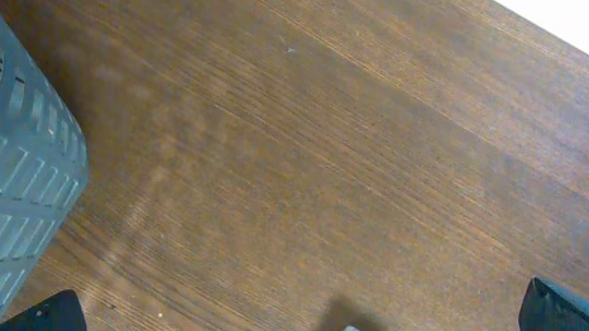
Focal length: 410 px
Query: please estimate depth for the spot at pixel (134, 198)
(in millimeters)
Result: 341 millimeters
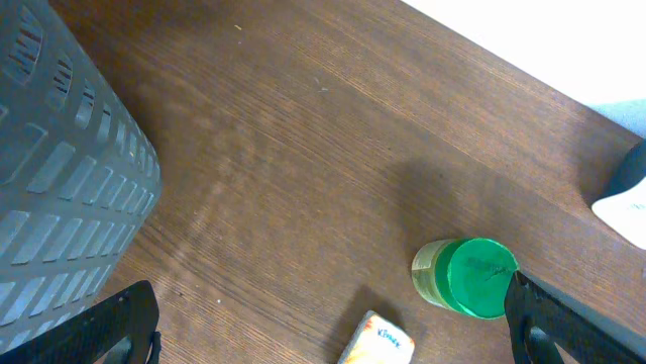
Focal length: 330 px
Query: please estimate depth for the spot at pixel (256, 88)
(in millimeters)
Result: 379 millimeters
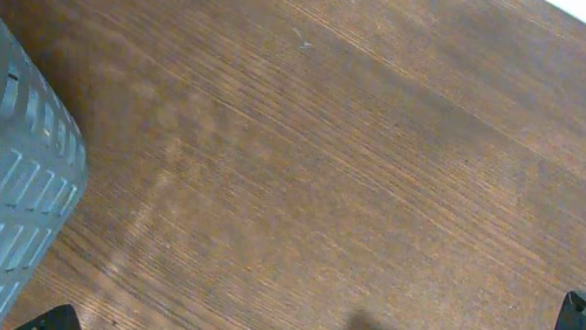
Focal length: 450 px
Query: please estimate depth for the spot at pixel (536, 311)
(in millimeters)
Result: 350 millimeters
